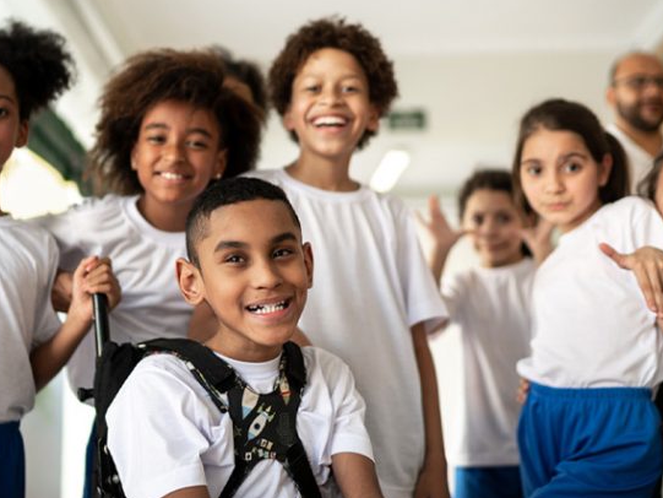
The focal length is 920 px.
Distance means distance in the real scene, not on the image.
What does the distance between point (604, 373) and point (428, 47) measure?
462cm

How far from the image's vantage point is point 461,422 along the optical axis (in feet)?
10.8

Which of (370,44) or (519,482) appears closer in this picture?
(370,44)

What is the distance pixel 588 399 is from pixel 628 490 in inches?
8.7

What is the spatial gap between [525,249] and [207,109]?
1.59 meters

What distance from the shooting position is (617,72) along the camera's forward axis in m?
3.94

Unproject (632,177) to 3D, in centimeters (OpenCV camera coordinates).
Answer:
(108, -26, 332)

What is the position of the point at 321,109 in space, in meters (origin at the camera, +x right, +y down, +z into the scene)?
(-0.02, -0.34, 2.27)

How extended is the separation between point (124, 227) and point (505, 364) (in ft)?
4.96

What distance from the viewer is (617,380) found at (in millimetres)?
2191

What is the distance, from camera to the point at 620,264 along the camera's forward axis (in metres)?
2.10

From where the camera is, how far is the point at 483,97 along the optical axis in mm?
6593

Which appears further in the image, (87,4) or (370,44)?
(87,4)

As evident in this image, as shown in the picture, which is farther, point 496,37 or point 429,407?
point 496,37

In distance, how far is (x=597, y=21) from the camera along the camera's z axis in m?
6.06

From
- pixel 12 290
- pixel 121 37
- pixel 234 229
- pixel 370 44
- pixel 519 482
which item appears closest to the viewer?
pixel 234 229

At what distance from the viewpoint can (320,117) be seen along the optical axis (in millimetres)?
2270

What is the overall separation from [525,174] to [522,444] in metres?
0.72

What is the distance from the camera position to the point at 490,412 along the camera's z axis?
3.15 meters

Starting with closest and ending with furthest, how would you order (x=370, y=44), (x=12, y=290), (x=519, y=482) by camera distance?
(x=12, y=290) → (x=370, y=44) → (x=519, y=482)

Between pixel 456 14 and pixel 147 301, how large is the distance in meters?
4.19

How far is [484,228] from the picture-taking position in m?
3.48

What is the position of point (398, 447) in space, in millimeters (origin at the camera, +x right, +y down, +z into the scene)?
(153, 451, 2088)
